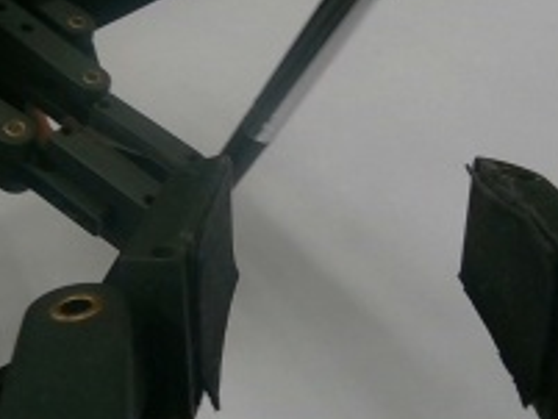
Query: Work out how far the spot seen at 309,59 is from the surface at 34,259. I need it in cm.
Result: 23.8
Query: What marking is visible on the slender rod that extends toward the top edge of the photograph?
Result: The dark rod bears a pale, light-coloured strip along part of its length.
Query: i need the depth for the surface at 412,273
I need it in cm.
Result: 23.1
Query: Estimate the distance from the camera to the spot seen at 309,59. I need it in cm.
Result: 10.3
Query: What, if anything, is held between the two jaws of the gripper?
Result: Nothing
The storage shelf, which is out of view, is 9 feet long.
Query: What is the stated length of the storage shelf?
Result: The storage shelf is stated to be 9 feet long.
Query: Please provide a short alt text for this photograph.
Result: A dark robotic gripper with open jaws is seen above a pale, plain surface, with a slender dark rod near the top.
